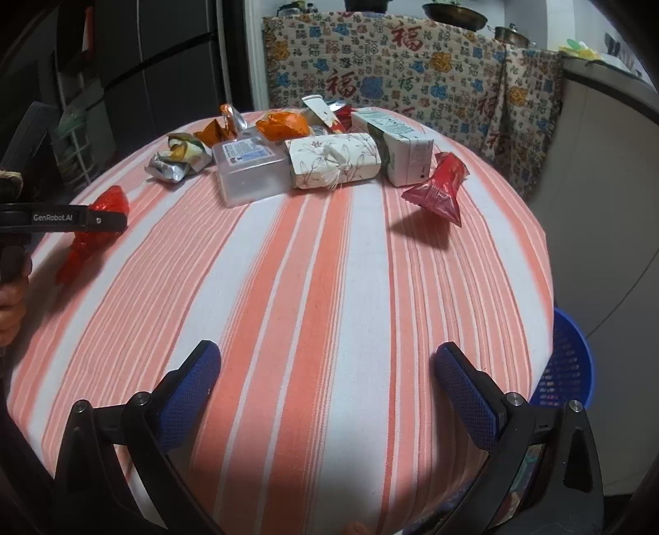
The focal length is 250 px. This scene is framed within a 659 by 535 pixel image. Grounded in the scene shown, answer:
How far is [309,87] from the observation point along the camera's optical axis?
0.815 metres

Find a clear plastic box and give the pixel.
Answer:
(251, 173)

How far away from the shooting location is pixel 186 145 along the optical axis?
222 millimetres

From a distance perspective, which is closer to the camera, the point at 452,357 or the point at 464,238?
the point at 452,357

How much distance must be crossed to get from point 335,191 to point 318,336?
133mm

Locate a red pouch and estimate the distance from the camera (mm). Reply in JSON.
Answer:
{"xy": [441, 189], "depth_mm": 156}

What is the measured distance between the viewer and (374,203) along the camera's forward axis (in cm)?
19.3

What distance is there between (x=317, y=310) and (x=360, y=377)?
0.133 feet

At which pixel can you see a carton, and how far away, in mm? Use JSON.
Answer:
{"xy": [400, 148], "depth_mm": 190}

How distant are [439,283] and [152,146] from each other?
530mm

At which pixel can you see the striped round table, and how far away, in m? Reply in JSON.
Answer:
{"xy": [330, 268], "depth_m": 0.147}

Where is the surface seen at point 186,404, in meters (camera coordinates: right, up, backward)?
(-0.050, -0.048, -0.071)

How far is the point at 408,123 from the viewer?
1.205 ft

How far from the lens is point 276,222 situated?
17.8 centimetres

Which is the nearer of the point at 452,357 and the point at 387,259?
the point at 452,357

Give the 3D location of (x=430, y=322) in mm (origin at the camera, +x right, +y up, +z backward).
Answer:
(53, -26, -120)

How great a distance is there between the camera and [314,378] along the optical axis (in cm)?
10.3

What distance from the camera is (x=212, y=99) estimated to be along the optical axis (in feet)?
2.691

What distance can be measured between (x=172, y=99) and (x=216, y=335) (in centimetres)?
127.3

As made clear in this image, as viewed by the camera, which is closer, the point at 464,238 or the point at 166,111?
the point at 464,238

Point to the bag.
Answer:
[95, 243]

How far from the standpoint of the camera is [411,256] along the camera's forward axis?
15.2cm

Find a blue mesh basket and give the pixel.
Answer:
(569, 362)
